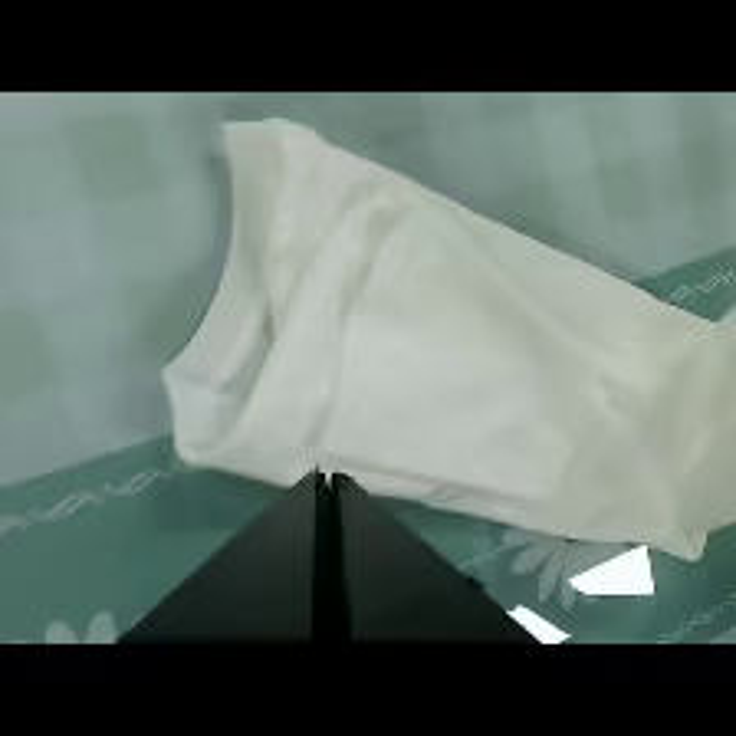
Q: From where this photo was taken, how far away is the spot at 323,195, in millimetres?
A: approximately 418 mm
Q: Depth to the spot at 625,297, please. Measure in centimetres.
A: approximately 49.5 cm
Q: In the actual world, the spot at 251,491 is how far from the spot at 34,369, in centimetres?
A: approximately 12.2 cm
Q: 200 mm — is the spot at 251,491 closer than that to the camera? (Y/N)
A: N
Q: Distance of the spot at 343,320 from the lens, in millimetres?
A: approximately 427 mm
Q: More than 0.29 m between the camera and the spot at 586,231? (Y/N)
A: Y
